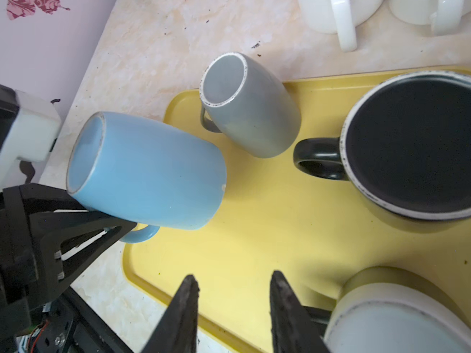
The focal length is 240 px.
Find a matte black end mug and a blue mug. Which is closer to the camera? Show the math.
Matte black end mug: pixel (429, 148), depth: about 13.0 cm
Blue mug: pixel (147, 173), depth: about 16.4 cm
Compare the depths: 13.0 < 16.4
Answer: matte black end mug
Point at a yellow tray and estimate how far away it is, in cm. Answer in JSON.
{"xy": [295, 223], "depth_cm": 24.7}
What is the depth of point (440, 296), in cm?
15.7
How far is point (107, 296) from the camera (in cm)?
35.7
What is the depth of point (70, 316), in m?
0.37
